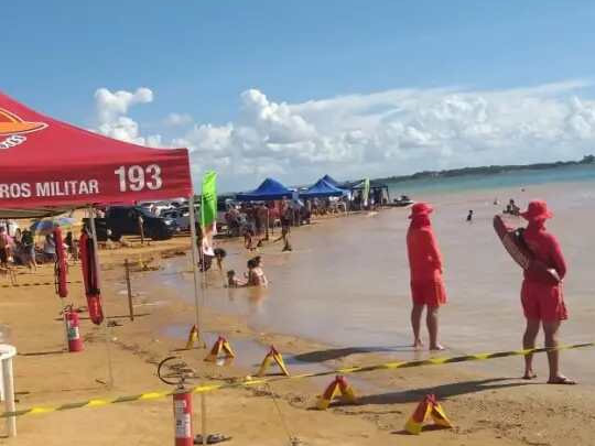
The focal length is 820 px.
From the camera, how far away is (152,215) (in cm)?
4193

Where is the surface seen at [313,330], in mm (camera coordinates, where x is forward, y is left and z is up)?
(13165, -250, -1740)

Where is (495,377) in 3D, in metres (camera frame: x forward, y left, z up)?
(9.13, -2.15, -1.69)

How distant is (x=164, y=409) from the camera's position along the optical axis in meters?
7.89

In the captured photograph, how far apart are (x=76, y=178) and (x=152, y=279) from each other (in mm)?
17525

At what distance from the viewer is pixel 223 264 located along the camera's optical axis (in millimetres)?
27226

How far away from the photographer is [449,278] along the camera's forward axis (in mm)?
19311

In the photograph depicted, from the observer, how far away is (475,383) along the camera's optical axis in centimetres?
886

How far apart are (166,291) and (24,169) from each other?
14.2m

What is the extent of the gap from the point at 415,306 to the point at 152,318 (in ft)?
20.6

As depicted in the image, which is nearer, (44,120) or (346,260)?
(44,120)

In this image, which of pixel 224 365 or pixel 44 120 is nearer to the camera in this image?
pixel 44 120

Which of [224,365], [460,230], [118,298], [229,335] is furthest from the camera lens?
[460,230]

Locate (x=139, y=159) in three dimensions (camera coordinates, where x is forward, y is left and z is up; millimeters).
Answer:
(6596, 1288, 521)

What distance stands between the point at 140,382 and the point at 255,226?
30.4 meters

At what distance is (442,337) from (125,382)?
15.9ft

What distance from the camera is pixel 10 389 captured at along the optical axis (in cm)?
723

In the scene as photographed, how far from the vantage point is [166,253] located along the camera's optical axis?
31.9 meters

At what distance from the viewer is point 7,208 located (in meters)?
7.63

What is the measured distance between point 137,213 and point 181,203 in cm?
1167

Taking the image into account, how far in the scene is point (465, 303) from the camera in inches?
595

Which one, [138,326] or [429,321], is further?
[138,326]

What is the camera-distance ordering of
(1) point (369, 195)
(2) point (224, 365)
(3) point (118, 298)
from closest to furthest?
(2) point (224, 365)
(3) point (118, 298)
(1) point (369, 195)
